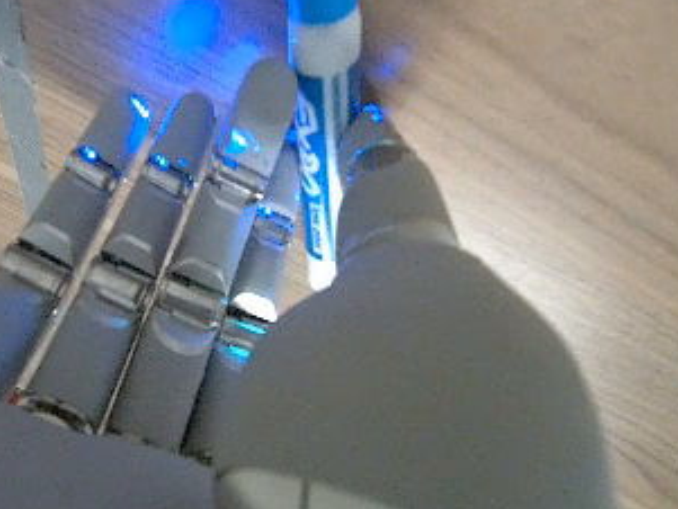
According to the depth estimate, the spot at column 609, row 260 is 20 cm from the camera.
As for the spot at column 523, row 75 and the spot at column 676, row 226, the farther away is the spot at column 676, row 226.
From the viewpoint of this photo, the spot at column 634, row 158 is 17 cm away.
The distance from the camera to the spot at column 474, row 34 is 15 cm.
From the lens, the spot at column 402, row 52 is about 16 cm away.
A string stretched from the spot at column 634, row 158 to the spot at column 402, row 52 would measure 7 cm.
